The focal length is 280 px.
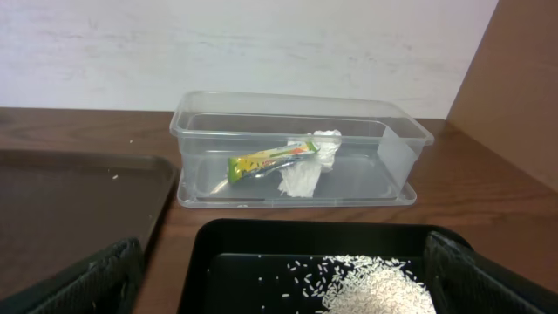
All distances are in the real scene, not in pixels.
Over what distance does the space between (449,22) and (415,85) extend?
13.6 cm

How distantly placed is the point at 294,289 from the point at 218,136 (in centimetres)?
17.1

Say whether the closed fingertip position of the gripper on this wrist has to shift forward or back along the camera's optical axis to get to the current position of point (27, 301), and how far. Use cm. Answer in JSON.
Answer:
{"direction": "back", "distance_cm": 3.7}

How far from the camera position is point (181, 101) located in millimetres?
374

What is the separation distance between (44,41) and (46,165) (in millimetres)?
249

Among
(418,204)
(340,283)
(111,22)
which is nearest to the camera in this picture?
(340,283)

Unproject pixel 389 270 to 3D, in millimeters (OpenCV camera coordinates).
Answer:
(118, 120, 295)

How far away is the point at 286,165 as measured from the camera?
370 mm

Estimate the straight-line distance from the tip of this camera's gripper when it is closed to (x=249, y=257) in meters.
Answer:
0.213

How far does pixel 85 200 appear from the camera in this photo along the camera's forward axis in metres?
0.343

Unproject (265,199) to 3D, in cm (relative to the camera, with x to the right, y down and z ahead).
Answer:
(-1.4, 5.7, 37.0)

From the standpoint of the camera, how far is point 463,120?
2.138 ft

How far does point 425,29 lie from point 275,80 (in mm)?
326

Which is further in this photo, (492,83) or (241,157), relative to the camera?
(492,83)

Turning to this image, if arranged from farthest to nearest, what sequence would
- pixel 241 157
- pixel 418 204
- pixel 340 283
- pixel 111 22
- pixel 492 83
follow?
1. pixel 492 83
2. pixel 111 22
3. pixel 418 204
4. pixel 241 157
5. pixel 340 283

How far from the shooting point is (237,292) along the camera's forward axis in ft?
0.852

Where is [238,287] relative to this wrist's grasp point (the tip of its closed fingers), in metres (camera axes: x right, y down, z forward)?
(-0.035, 0.088, 0.169)

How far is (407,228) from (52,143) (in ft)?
1.723

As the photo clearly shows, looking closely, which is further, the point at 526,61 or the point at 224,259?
the point at 526,61

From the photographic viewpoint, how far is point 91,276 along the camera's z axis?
7.1 cm

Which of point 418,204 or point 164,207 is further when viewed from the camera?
point 418,204

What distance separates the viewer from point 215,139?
1.013 ft

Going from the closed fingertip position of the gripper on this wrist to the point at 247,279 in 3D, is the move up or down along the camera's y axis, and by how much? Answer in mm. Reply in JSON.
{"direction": "down", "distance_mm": 84}

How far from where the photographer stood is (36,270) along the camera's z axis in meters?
0.259

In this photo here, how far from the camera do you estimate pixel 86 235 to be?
29.9 cm

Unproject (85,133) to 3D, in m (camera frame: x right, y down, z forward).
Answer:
(-0.328, -0.039, 0.481)

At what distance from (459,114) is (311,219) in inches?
20.83
